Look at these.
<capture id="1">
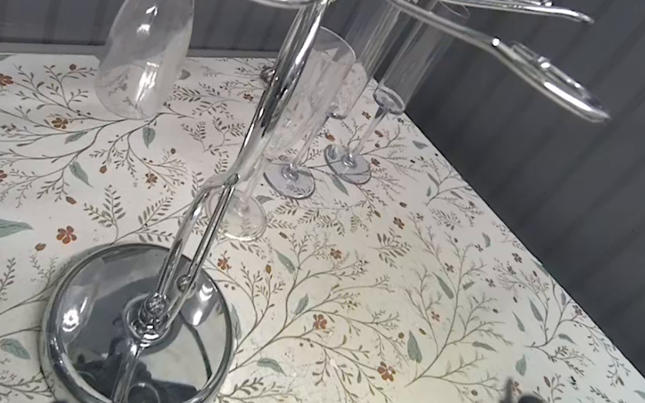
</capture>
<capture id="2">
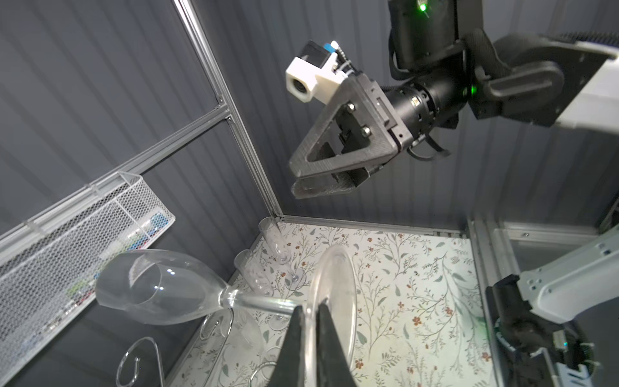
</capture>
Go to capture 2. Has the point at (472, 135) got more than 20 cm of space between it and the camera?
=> yes
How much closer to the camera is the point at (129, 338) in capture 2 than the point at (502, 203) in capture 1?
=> 37.4 cm
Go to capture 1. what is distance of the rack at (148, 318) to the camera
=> 39.4 cm
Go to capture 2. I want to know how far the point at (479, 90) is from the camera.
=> 20.1 cm
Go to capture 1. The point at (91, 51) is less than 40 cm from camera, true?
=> no
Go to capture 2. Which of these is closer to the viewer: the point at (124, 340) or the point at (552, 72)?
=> the point at (552, 72)
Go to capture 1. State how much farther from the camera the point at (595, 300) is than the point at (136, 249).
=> 37.8 cm
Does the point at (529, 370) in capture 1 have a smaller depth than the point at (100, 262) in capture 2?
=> no
